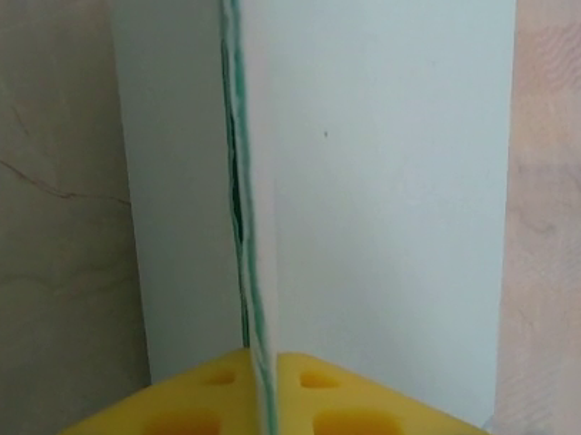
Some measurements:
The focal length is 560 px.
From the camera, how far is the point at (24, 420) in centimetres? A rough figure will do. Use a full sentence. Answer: Seen from the camera, the point at (24, 420) lies at a depth of 11 cm.
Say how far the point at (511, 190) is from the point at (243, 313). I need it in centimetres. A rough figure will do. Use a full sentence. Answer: Taking depth into account, the point at (511, 190) and the point at (243, 313) are 25 cm apart.
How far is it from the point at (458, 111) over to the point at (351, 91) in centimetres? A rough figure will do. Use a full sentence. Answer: The distance separating the point at (458, 111) and the point at (351, 91) is roughly 4 cm.
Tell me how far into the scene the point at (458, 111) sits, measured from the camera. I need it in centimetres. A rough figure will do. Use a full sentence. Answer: Measured from the camera, the point at (458, 111) is 13 cm away.
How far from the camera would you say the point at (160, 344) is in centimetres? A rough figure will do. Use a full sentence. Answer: The camera sees the point at (160, 344) at a depth of 12 cm.
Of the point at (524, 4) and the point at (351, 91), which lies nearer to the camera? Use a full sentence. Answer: When the point at (524, 4) and the point at (351, 91) are compared by distance to the camera, the closer is the point at (351, 91).
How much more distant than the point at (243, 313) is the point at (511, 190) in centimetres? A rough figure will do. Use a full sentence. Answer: Along the optical axis, the point at (511, 190) is offset behind the point at (243, 313) by 22 cm.
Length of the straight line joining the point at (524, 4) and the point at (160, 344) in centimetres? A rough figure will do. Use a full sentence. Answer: The segment joining the point at (524, 4) and the point at (160, 344) has a length of 30 cm.
